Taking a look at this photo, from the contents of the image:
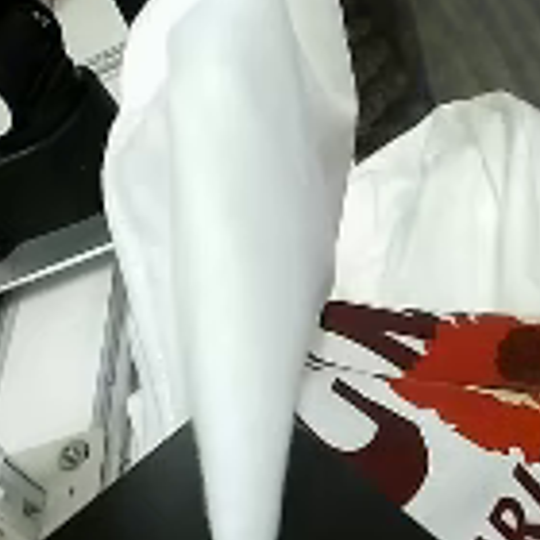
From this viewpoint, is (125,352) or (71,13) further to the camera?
(71,13)

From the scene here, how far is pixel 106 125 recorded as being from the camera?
68.3cm

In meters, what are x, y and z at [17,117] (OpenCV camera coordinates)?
(-0.182, -0.109, 0.637)

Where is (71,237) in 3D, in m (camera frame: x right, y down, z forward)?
(-0.157, -0.026, 0.697)

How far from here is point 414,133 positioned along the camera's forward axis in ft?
1.915

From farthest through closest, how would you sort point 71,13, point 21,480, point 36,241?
1. point 71,13
2. point 36,241
3. point 21,480

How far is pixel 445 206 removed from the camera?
19.81 inches

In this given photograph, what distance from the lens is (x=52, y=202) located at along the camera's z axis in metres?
0.692

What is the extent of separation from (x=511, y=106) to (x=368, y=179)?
9.6 cm

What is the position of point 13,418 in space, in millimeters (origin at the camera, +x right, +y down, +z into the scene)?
(-177, 102, 598)

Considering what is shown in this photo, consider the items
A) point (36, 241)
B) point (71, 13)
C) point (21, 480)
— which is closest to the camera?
point (21, 480)

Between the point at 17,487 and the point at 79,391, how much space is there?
0.336 feet

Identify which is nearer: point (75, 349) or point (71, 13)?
point (75, 349)

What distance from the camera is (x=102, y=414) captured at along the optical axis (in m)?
0.553

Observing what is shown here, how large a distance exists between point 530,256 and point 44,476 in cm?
31.0

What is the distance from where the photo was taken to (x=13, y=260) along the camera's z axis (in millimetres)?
713

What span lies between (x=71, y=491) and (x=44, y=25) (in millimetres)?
345

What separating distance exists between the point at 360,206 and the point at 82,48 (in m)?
0.519

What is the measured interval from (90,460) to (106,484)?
0.77 inches

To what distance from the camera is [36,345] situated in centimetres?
64.2

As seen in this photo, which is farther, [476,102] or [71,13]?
[71,13]

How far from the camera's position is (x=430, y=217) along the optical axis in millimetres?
507

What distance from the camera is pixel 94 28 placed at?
982 mm
